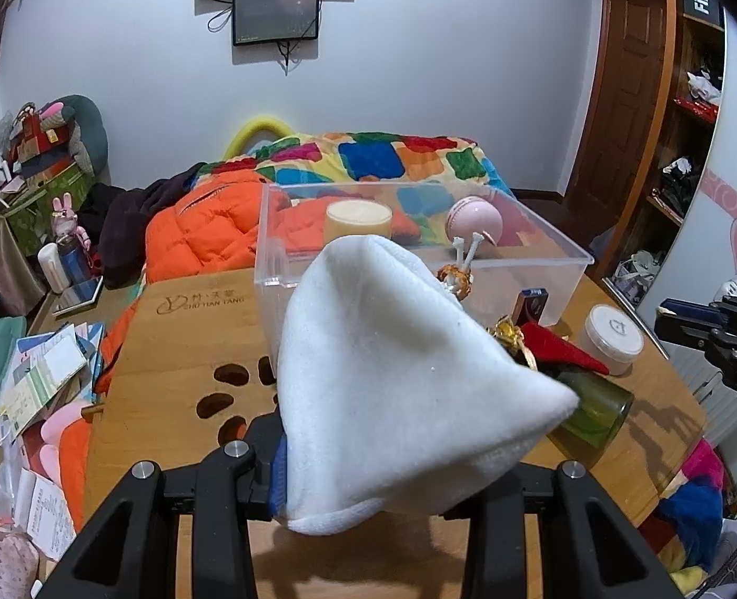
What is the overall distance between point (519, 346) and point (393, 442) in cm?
14.8

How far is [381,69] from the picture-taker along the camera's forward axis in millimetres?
1360

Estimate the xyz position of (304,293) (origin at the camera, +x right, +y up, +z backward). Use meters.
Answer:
(-0.021, 0.002, -0.105)

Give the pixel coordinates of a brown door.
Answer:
(617, 97)

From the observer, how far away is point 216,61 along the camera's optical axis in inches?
43.37

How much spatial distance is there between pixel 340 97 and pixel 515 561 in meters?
1.768

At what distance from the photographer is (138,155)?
1.256m

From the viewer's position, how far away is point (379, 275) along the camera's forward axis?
0.084 meters

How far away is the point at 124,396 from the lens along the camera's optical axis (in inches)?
6.85

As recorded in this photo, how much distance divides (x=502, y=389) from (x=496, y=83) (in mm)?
2108

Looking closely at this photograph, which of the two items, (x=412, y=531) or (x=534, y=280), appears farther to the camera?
(x=534, y=280)

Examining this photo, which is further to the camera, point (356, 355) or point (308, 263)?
point (308, 263)

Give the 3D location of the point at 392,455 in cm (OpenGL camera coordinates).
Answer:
(0.5, -3.4, -6.5)

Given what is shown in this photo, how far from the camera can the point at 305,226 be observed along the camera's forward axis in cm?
30.9

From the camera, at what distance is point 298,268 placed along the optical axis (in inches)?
11.96

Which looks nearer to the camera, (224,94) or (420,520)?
(420,520)

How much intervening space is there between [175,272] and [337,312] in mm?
332

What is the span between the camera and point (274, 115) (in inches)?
54.96
